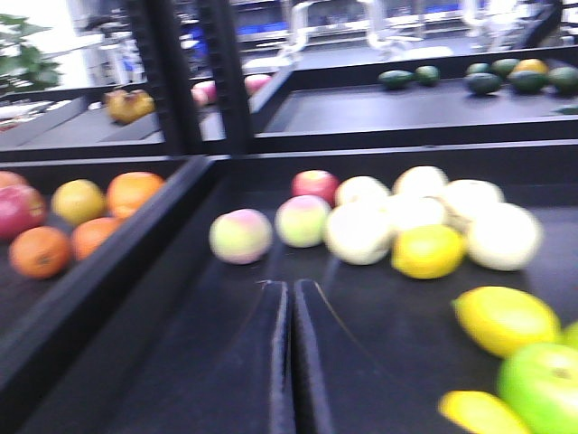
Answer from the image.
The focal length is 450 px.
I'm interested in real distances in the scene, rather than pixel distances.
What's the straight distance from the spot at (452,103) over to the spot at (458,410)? 1040 mm.
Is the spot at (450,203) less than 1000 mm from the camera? Yep.
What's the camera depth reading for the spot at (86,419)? 423 mm.
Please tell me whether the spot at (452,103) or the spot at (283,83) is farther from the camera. The spot at (283,83).
